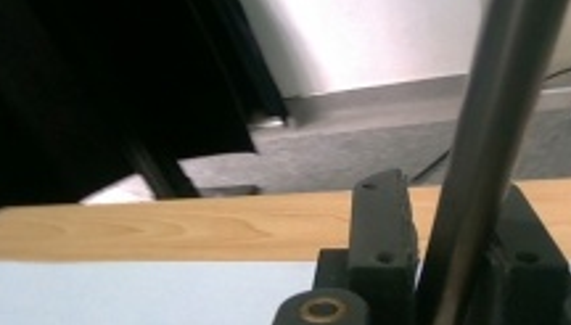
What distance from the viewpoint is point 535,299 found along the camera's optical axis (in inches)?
2.86

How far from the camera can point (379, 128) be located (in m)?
1.801

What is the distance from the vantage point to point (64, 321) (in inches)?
15.41

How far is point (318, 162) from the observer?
1.773m

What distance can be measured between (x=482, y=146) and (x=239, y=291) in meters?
0.287

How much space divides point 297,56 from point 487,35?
1898 mm

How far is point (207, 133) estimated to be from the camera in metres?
1.548

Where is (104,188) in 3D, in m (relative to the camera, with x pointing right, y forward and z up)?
(-0.483, 1.669, -0.074)

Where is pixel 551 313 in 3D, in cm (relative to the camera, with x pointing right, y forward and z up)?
(3.6, 7.3, -2.1)

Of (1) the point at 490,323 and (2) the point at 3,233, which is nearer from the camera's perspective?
(1) the point at 490,323

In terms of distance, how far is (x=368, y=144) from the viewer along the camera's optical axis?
1.742m

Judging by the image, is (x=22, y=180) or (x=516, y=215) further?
(x=22, y=180)

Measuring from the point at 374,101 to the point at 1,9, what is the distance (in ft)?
3.390

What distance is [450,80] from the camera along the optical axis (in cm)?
171.0

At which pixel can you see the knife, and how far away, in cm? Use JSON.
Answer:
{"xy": [490, 96], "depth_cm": 6.8}

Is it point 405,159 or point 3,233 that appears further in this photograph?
point 405,159

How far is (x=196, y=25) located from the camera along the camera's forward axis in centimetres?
136.5

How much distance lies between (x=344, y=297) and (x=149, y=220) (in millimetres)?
449
